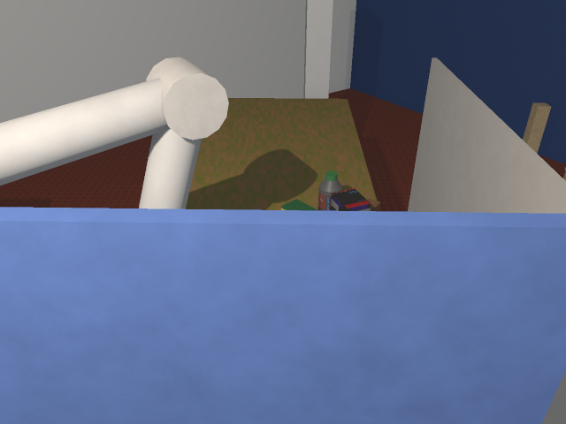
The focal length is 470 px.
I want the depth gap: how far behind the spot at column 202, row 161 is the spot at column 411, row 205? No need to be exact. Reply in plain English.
About 78 cm.
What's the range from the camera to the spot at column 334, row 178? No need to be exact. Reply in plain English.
120 cm or so.
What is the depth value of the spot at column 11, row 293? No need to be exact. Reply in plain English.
39 cm or so.
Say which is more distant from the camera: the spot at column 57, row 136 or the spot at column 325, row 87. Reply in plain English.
The spot at column 325, row 87, by depth.
